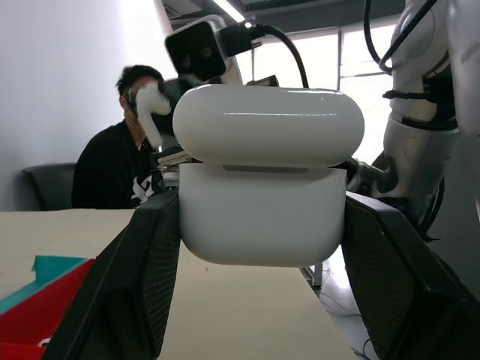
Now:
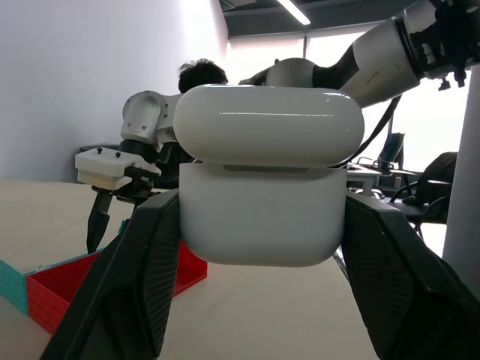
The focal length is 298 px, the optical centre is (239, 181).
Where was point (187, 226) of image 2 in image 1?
on the gripper
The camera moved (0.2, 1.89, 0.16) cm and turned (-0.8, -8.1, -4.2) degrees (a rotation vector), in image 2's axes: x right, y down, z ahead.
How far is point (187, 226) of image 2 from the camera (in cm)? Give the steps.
Same point in image 1: it moves with the camera, so can't triangulate
Depth by eye ≈ 8.8 cm
